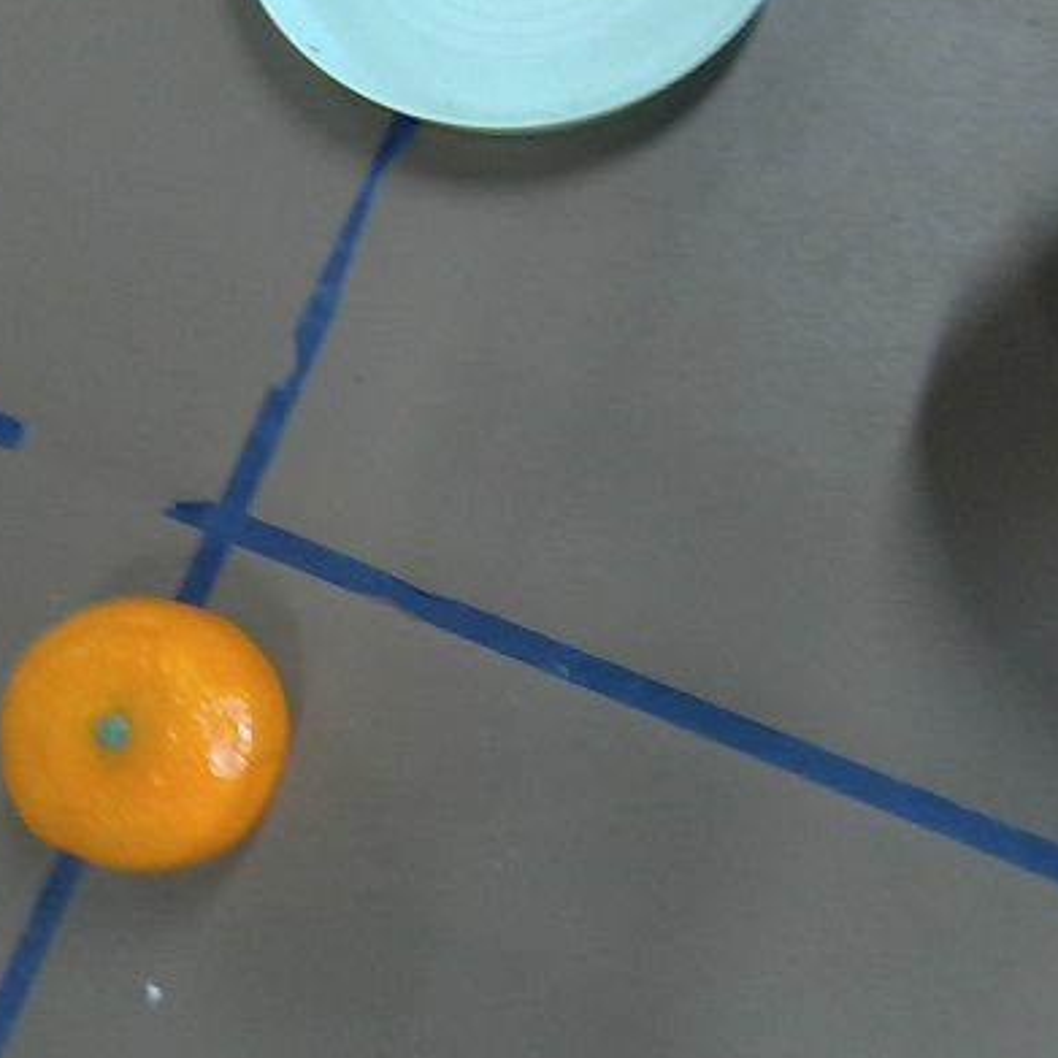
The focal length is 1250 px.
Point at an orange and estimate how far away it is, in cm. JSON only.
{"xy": [147, 713], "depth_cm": 32.1}
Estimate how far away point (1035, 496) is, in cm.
36.8
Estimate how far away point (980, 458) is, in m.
0.37
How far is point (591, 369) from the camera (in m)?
0.38
